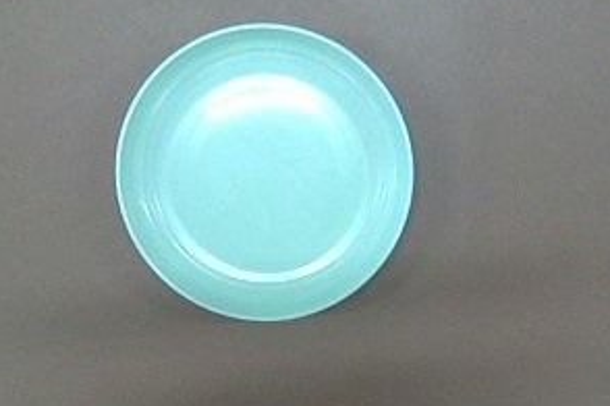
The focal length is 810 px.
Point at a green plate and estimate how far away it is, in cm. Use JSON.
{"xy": [264, 168], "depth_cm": 55.1}
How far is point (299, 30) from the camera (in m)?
0.515
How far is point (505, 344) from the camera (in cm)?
57.7
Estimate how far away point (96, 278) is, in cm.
57.0
